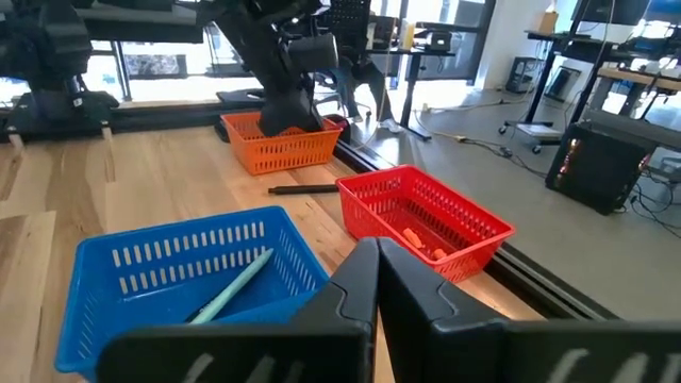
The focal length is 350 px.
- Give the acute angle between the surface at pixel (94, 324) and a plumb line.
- Roughly 7 degrees.
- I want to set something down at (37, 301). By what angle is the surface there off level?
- Roughly 0 degrees.
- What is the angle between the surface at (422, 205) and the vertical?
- Roughly 10 degrees.
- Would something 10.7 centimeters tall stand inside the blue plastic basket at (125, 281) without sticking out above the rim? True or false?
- False.
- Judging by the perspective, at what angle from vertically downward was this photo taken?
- Roughly 60 degrees.
